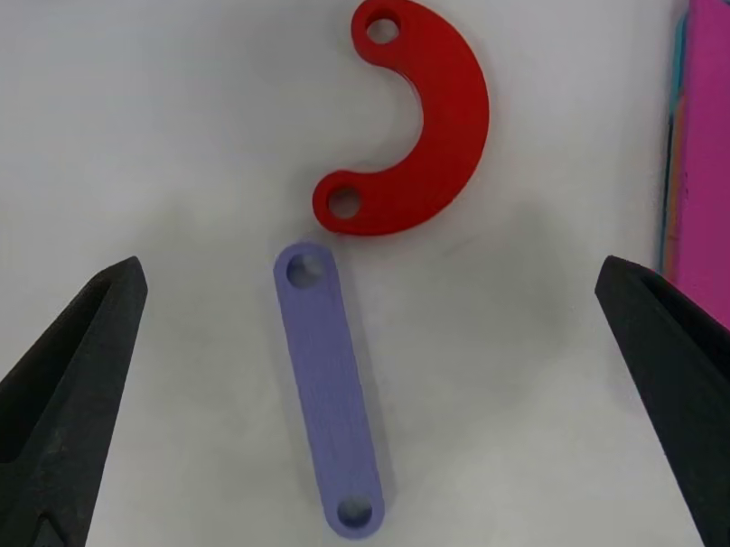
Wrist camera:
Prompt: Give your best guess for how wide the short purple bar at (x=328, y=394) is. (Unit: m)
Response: 0.019 m

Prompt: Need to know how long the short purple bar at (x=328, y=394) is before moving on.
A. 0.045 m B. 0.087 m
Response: B

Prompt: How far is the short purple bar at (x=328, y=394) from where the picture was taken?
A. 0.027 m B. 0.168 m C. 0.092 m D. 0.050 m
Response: B

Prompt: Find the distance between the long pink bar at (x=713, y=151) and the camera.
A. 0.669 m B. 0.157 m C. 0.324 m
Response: B

